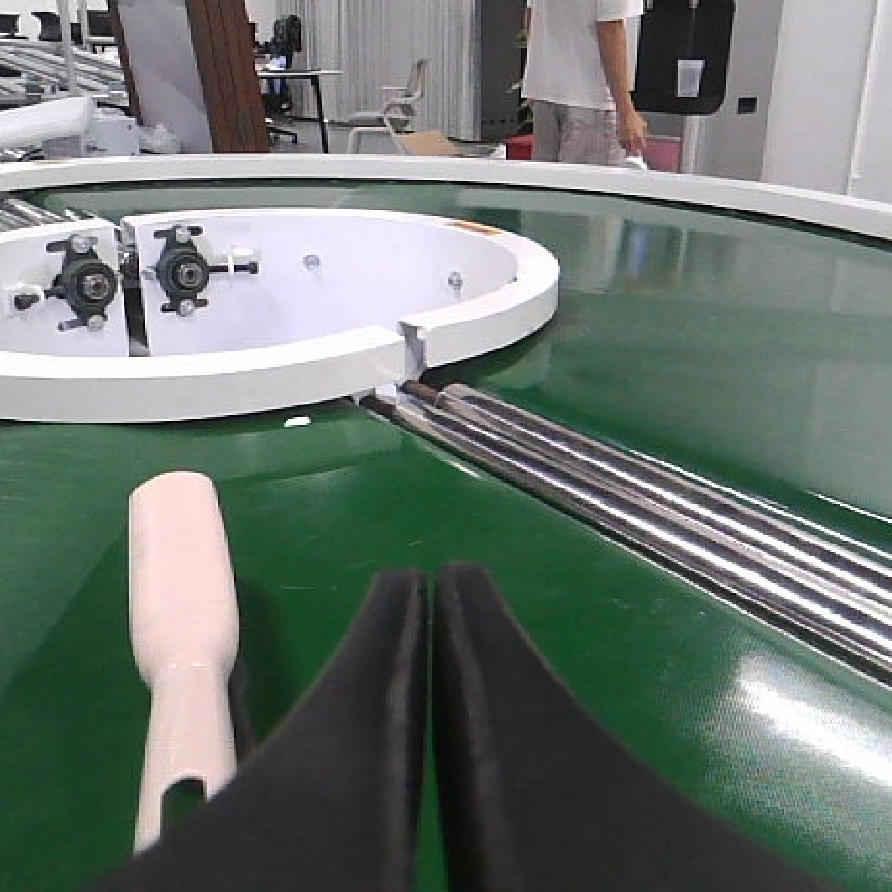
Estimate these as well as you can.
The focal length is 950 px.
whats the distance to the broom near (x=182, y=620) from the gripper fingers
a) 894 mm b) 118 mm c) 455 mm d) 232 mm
d) 232 mm
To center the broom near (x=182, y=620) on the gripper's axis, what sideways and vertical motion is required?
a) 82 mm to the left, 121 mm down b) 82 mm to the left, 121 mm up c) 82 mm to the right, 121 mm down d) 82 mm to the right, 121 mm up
a) 82 mm to the left, 121 mm down
